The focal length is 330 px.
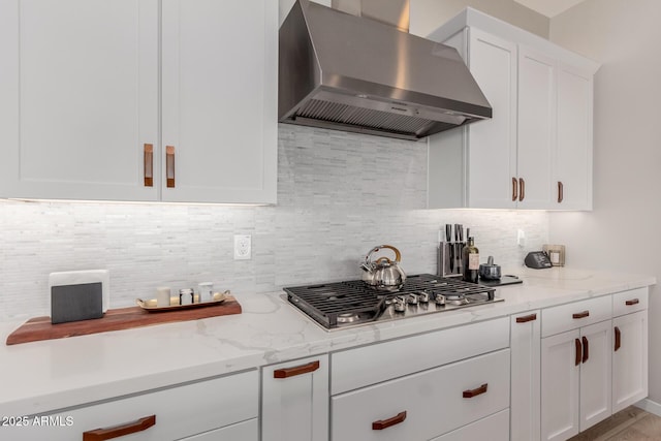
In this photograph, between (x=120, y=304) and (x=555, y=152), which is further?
(x=555, y=152)

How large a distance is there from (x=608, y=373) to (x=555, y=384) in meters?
0.54

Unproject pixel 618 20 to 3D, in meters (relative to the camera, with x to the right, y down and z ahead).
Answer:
(2.05, -1.43, 2.34)

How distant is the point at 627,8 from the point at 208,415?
11.2 ft

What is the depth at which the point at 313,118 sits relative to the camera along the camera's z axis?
1.62m

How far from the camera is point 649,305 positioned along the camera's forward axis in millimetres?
2186

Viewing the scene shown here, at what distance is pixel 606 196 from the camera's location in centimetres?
236

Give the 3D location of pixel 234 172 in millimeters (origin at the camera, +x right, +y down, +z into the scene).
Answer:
(-372, -185, 1279)

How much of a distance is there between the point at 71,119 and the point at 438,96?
1381 millimetres

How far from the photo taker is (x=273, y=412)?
3.21ft

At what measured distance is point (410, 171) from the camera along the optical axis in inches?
80.4

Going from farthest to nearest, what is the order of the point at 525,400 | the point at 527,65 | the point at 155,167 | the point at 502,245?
the point at 502,245, the point at 527,65, the point at 525,400, the point at 155,167

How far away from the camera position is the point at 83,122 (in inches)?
41.6

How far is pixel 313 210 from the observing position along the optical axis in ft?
5.78

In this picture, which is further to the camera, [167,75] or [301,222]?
[301,222]

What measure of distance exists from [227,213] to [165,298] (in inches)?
18.2

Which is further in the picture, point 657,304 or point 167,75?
point 657,304

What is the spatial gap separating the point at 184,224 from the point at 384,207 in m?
1.10

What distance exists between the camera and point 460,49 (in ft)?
5.97

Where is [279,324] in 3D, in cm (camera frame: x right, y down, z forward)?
(-18, 38, 118)

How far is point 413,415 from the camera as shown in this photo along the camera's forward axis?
1.22 meters

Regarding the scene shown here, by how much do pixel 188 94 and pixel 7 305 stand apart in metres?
1.02

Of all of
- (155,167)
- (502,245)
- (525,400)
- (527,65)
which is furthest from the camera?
(502,245)
